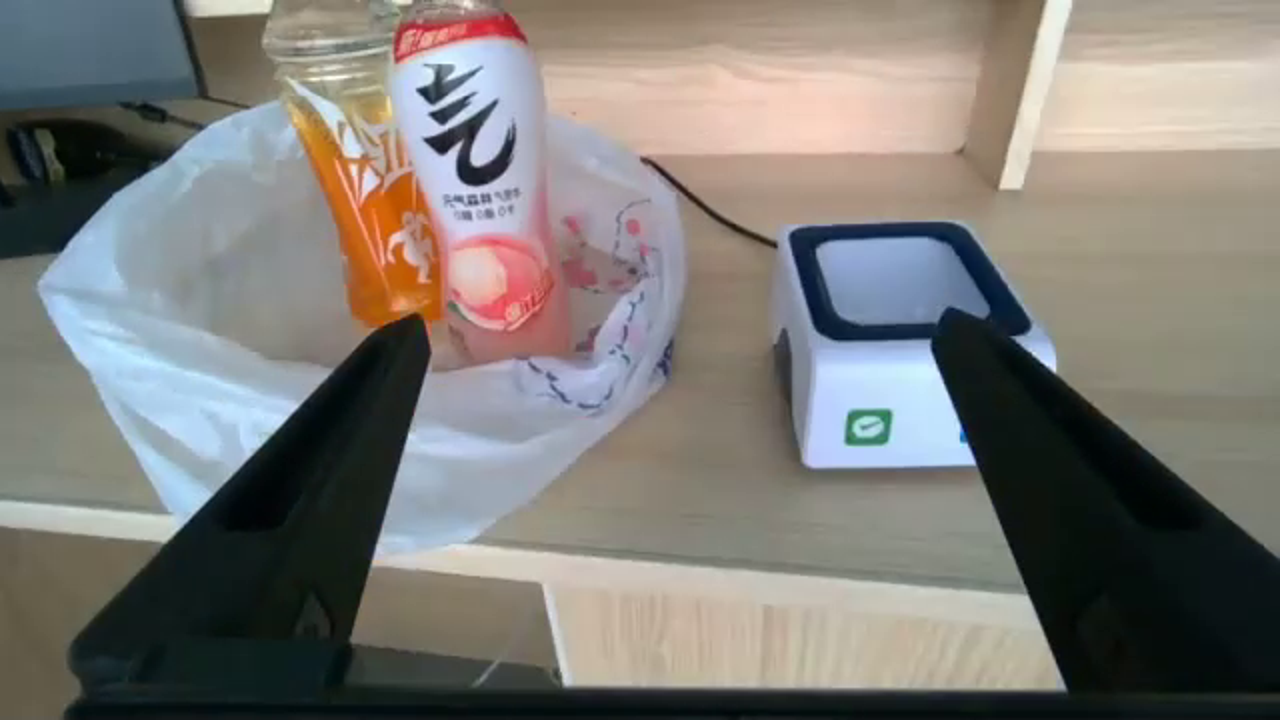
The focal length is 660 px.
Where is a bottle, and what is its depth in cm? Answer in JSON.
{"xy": [465, 87], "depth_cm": 25.8}
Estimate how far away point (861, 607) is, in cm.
25.7
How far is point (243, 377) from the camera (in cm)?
26.2
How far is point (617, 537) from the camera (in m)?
0.271
